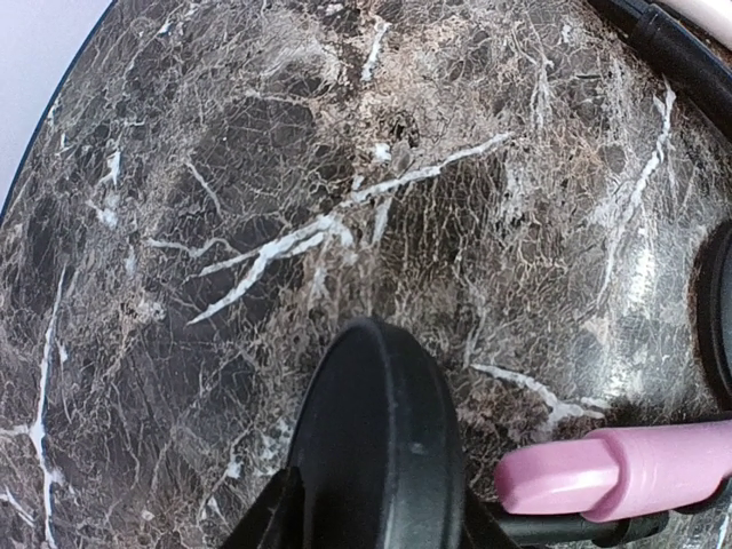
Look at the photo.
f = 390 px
**Question:** What distance separates the point at (x=349, y=289) from the camera, in mm? Digits only.
**Answer:** 161

**Question:** In this picture, how far from the camera is the point at (x=265, y=378), in mm? Digits only.
**Answer:** 159

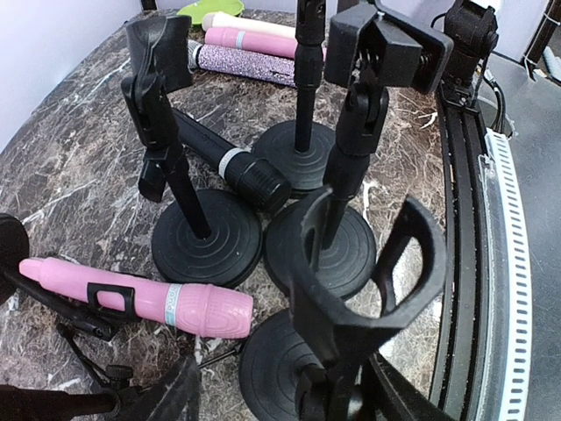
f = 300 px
**Question:** What distance separates the point at (x=503, y=226) from the camera, in mm? Digits only.
**Answer:** 291

**Question:** In this picture, how far from the camera is the point at (x=239, y=100), in mm? Digits only.
**Answer:** 404

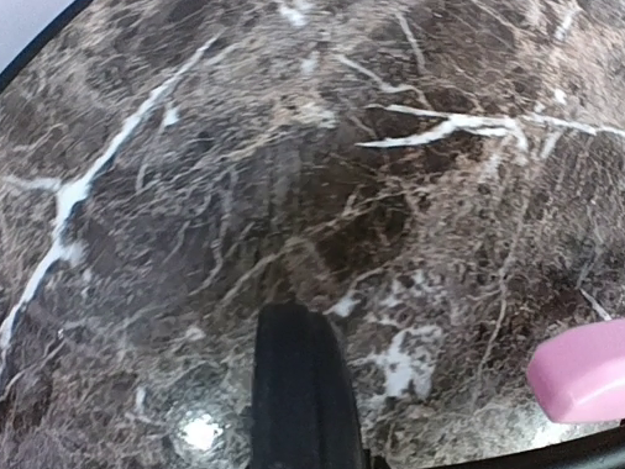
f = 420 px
**Question:** What distance separates the point at (x=576, y=273) from the camera, in mm? Digits only.
**Answer:** 171

**Question:** In this picture, how far from the camera is the point at (x=505, y=259), in mm? Digits only.
**Answer:** 171

